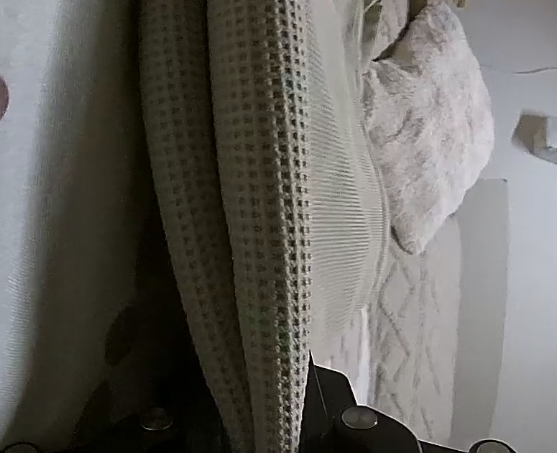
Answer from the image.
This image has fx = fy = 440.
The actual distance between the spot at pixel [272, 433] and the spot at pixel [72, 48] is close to 78 mm.
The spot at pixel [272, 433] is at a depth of 75 mm.
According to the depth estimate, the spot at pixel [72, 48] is 67 mm from the camera.
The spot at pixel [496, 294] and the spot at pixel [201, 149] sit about 1388 mm from each other.
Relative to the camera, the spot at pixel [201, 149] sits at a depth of 73 mm.
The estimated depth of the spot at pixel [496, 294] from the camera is 1255 mm.
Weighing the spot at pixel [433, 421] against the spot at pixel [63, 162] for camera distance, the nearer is the spot at pixel [63, 162].
